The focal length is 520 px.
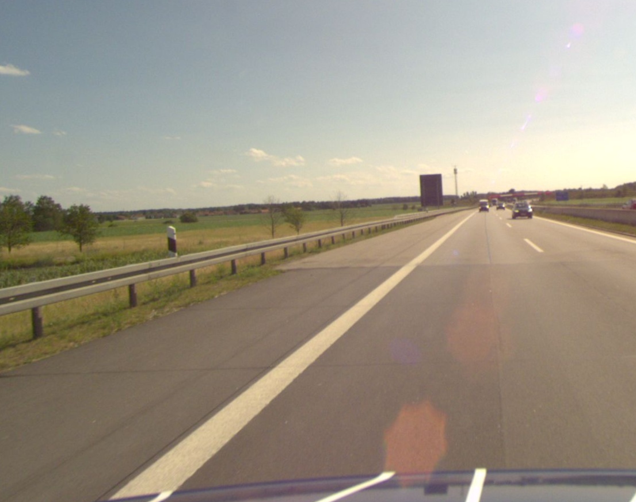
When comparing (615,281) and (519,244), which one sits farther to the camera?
(519,244)

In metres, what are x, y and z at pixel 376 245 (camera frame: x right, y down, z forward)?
(2.57, -0.22, 22.36)

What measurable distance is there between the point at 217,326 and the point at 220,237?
63.3 metres

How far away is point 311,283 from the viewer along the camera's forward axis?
11961 mm

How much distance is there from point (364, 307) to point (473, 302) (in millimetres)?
1787

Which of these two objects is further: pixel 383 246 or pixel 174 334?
pixel 383 246

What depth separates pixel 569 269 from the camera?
11316 millimetres

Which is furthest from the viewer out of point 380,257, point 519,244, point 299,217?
point 299,217

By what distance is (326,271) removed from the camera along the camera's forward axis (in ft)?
46.4

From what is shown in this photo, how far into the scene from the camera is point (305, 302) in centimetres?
976

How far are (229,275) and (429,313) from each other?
8180 mm

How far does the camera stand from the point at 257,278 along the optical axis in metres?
13.0

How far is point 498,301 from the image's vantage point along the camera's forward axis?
839cm

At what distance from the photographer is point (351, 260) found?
16609mm

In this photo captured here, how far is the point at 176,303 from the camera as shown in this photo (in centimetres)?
1032

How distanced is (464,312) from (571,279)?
370cm

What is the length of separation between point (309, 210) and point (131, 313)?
58234 mm

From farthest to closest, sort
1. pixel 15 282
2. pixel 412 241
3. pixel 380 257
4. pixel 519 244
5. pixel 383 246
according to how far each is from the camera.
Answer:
pixel 15 282
pixel 412 241
pixel 383 246
pixel 519 244
pixel 380 257

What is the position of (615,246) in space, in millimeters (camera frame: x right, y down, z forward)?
(10223, -39, 16220)

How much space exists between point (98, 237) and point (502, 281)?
89919 mm

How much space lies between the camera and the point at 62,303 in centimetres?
825

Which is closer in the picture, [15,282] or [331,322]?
[331,322]

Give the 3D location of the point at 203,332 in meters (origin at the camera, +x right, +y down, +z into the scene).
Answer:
(-1.40, 1.08, 8.12)
